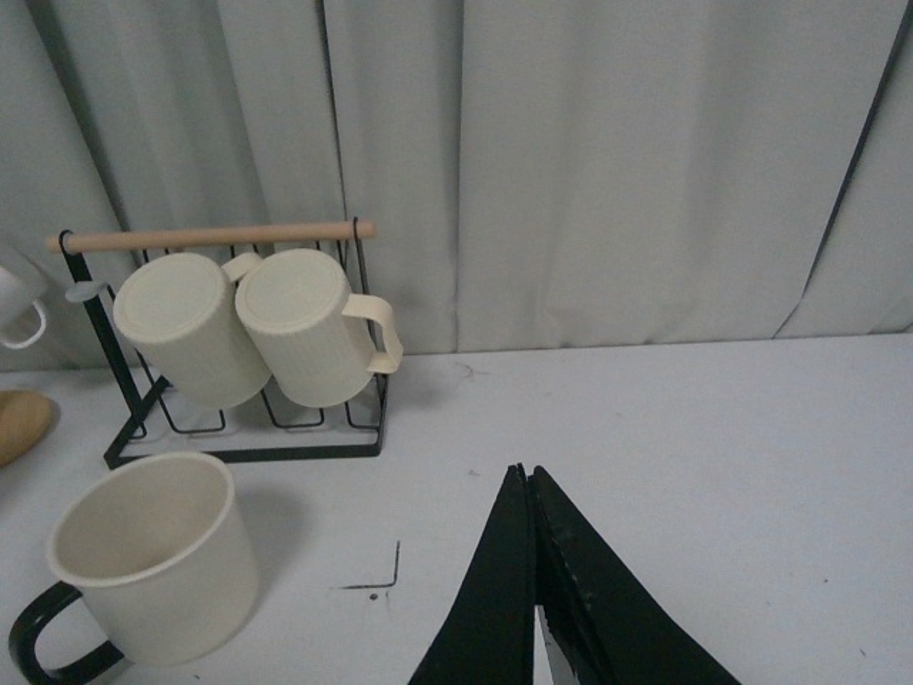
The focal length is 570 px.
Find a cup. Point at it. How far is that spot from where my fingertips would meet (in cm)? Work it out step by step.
Where the fingertips would meet: at (501, 477), depth ~ 10.0 cm
Cup: at (303, 314), depth ~ 36.2 cm
Forward = object depth - fingertip depth = 36.2 - 10.0 = 26.2 cm
Right of the fingertips ~ -10.6 cm
Down from the fingertips ~ -4.5 cm
Total distance = sqrt(forward**2 + right**2 + down**2) = sqrt(26.2**2 + (-10.6)**2 + (-4.5)**2) = 28.6 cm
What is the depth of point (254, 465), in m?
0.463
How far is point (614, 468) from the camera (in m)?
0.448
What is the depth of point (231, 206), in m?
0.470
